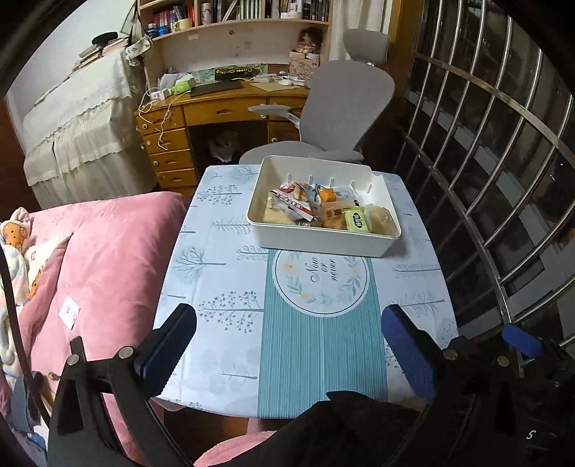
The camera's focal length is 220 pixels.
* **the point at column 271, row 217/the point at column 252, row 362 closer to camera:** point at column 252, row 362
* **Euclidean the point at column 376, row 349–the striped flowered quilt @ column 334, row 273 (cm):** No striped flowered quilt in view.
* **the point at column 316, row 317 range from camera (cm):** 42.0
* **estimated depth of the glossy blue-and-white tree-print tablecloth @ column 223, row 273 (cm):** 46.9
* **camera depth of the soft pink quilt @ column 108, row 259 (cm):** 61.1
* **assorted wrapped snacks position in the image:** column 323, row 212
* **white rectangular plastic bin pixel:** column 323, row 239
